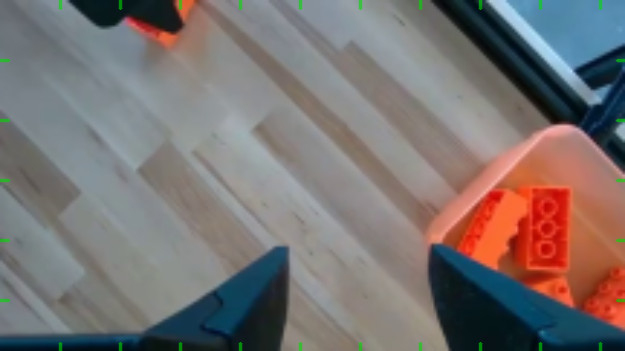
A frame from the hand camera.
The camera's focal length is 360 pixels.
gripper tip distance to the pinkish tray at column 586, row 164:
9 inches.
